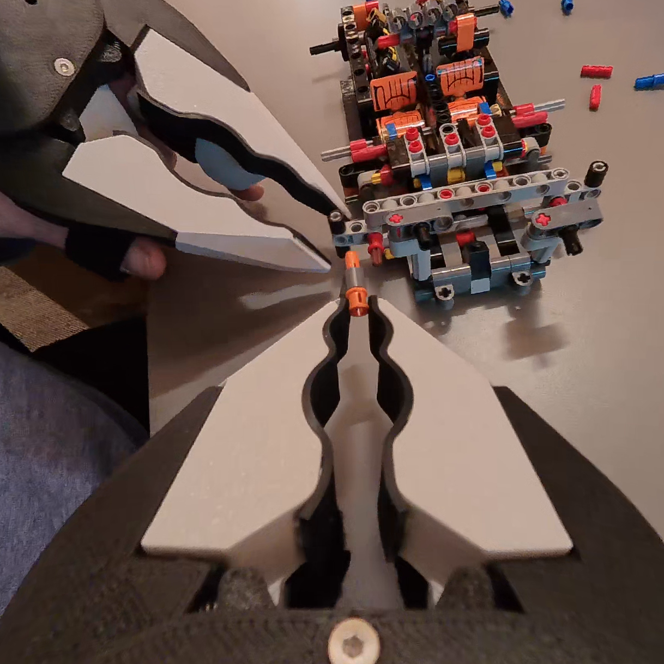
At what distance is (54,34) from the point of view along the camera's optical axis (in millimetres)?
158

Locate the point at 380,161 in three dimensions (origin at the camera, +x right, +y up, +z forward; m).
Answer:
(0.024, 0.080, 0.209)

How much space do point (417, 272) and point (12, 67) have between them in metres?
0.152

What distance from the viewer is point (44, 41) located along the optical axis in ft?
0.515

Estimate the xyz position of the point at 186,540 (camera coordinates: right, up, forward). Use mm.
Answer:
(-21, -31, 65)

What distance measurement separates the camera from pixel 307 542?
2.83 inches

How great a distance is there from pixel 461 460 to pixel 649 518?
0.107 metres

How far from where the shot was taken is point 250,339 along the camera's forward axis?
20.8cm

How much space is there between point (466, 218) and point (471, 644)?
0.564ft

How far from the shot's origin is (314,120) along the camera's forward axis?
10.96 inches

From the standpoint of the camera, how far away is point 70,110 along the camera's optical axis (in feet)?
0.532

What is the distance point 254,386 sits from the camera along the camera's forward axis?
0.312 feet

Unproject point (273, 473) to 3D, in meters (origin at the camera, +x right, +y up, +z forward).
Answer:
(-0.009, -0.024, 0.075)

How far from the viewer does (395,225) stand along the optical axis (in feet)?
0.528

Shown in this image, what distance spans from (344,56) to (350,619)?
31.8 cm

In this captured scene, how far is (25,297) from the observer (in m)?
1.342
